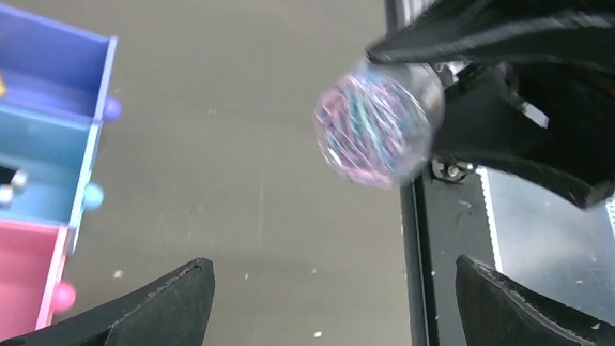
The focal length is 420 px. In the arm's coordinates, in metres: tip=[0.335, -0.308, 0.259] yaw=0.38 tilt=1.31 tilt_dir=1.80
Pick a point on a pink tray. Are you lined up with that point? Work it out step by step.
Pink tray: at (22, 255)
Going straight down, the gripper lands at: (196, 337)
Gap right in the image ≈ -0.130 m
Gap up in the image ≈ 0.046 m
Image right, in the arm's axes = (cos(yaw), sin(yaw)) = (cos(0.38), sin(0.38)) = (0.929, 0.371)
Image up, in the arm's axes = (-sin(yaw), cos(yaw)) = (-0.371, 0.929)
Move = gap right × image right + gap up × image up = -0.130 × (0.929, 0.371) + 0.046 × (-0.371, 0.929) = (-0.138, -0.005) m
Target = tip + move = (0.335, -0.308) + (-0.138, -0.005) = (0.197, -0.313) m
Length of the move = √((-0.138)² + (-0.005)²) = 0.138 m
Lined up (within 0.02 m)? 0.138 ≥ 0.02, so no
